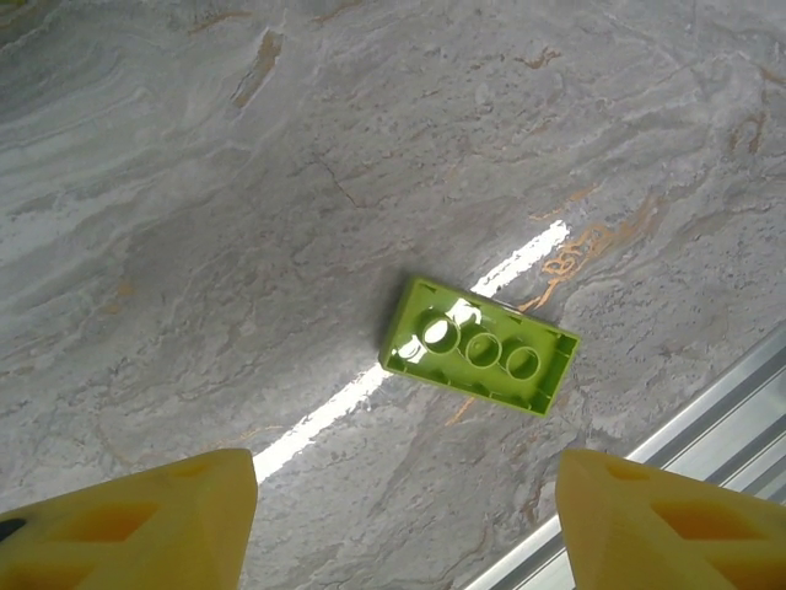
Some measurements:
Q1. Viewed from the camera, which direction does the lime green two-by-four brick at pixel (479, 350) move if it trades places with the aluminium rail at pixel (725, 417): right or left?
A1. Right

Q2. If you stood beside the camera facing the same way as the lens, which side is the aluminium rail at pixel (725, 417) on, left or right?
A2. Right

